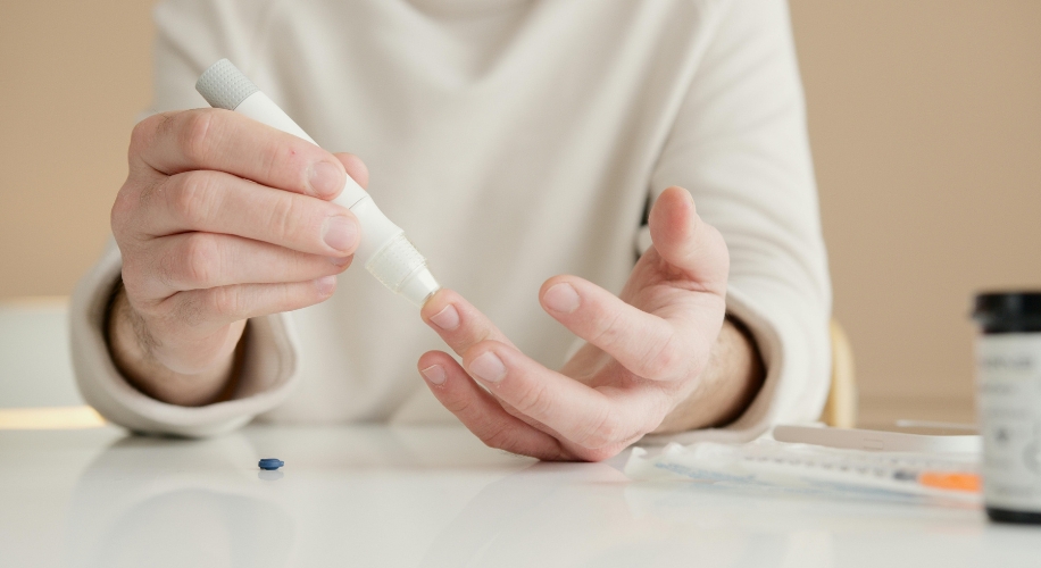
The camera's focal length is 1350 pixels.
closest to lens, point column 988, row 360 or the gray cap on pen at column 224, row 85: point column 988, row 360
the lancet device camera depth: 42.4cm
measured depth of point column 279, row 362: 55.4cm
3D dist point column 165, row 141 to the gray cap on pen at column 224, row 85: 2.5cm
